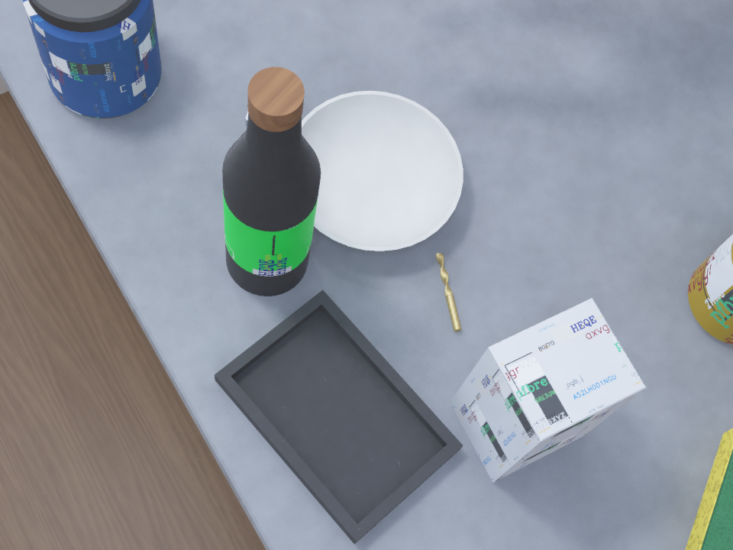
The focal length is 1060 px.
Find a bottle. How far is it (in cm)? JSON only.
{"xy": [270, 189], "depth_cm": 62.0}
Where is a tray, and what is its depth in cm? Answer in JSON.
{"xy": [338, 415], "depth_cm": 73.5}
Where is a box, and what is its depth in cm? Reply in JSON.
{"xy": [544, 389], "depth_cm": 62.4}
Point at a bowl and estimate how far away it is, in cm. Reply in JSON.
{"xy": [382, 170], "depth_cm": 80.7}
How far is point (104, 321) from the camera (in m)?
1.557
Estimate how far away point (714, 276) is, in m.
0.749
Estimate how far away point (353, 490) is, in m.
0.717
